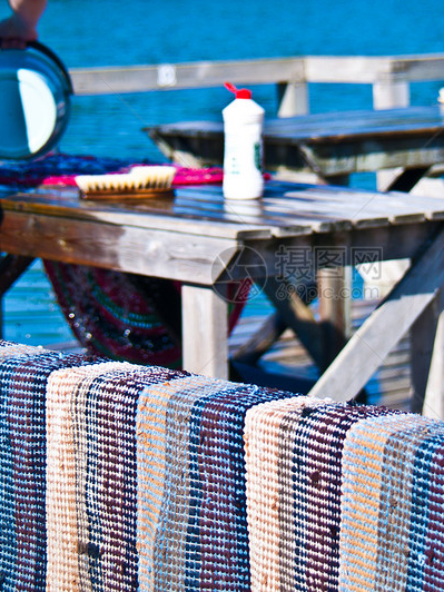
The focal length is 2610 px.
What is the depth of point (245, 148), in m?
7.187
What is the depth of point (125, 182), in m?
7.527
